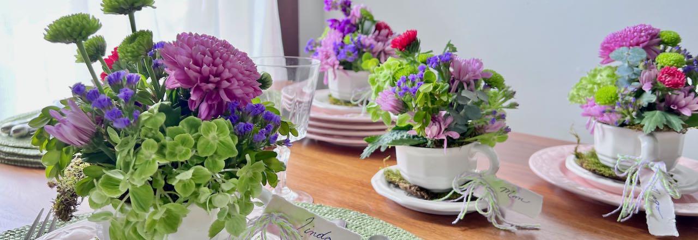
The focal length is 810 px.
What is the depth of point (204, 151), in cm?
60.9
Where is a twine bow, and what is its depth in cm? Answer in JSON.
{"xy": [486, 197], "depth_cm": 86.8}
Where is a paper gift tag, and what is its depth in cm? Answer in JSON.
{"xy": [515, 197], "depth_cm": 86.7}
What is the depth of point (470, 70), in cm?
85.7
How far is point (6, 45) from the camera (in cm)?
117.3
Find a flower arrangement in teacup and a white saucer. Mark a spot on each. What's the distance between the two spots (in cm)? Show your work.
Flower arrangement in teacup: pixel (437, 112), depth ≈ 87.2 cm
White saucer: pixel (415, 202), depth ≈ 88.0 cm
Gap across the image ≈ 10.0 cm
Depth gap = 88.0 - 87.2 = 0.8 cm
Straight-line distance = √(gap across the image² + depth gap²) = √(10.0² + 0.8²) = 10.0 cm
